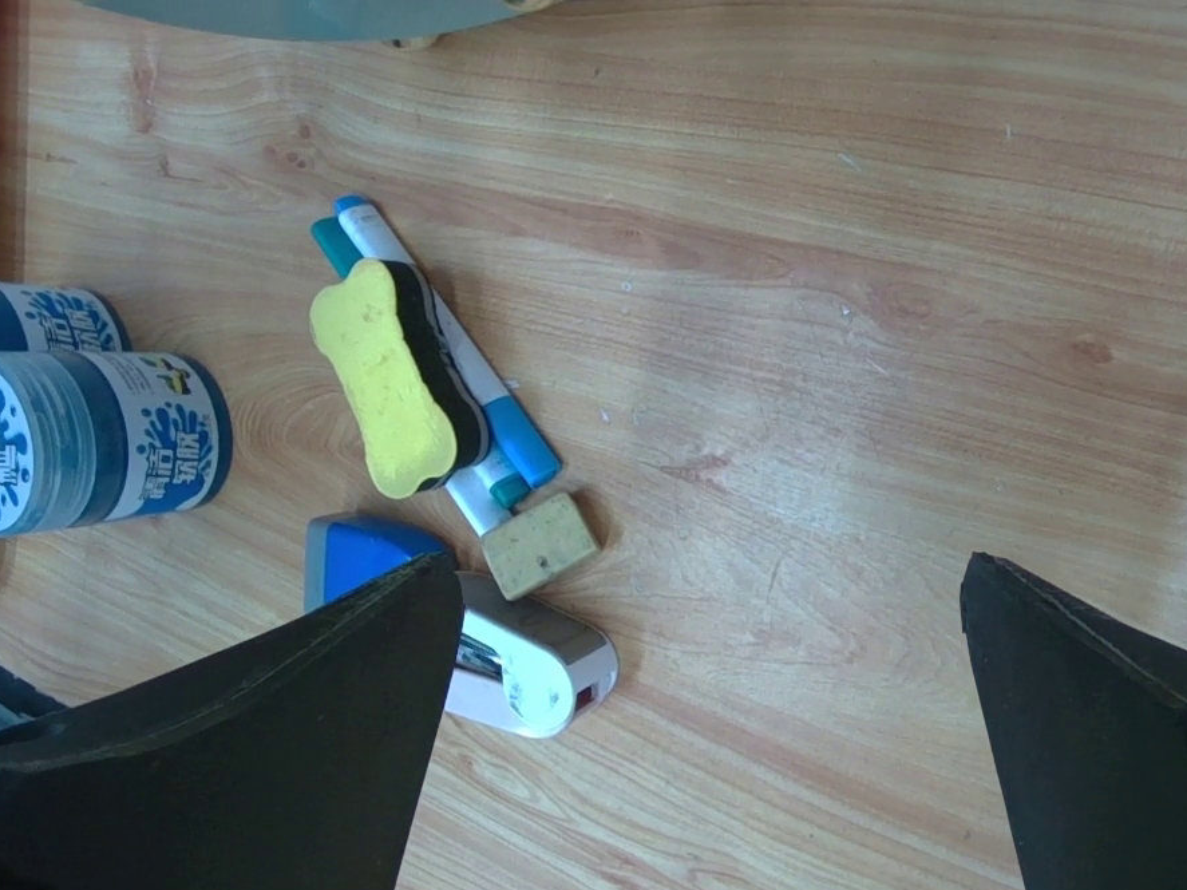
**Question:** Considering only the image's vertical axis, to reach the yellow bone-shaped eraser, which way does the small cork cube at pixel [541, 545] need to move?
**Answer:** Up

**Question:** Does the yellow bone-shaped eraser need moving right or left to be centred horizontally in the frame?
**Answer:** Right

**Question:** The gripper's maximum opening is 35 millimeters. Is the small cork cube at pixel [541, 545] too wide to go between the fingers?
**Answer:** No

**Question:** What displacement of the yellow bone-shaped eraser at pixel [392, 380], in camera-frame left/right, up/down and forward/back, would make it coincide with the blue-and-pink stapler at pixel [529, 673]?
**Answer:** Right: 43 millimeters / down: 89 millimeters / back: 5 millimeters

